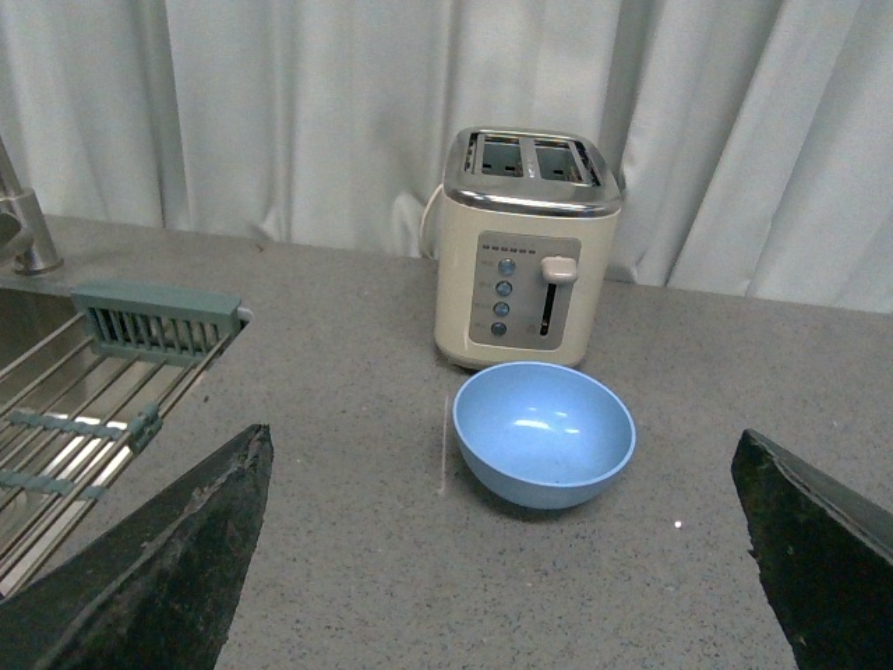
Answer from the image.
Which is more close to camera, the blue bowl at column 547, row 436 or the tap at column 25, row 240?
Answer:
blue bowl
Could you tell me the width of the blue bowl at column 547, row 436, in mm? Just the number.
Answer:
128
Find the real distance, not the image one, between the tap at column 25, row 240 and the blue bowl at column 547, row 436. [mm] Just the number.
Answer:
628
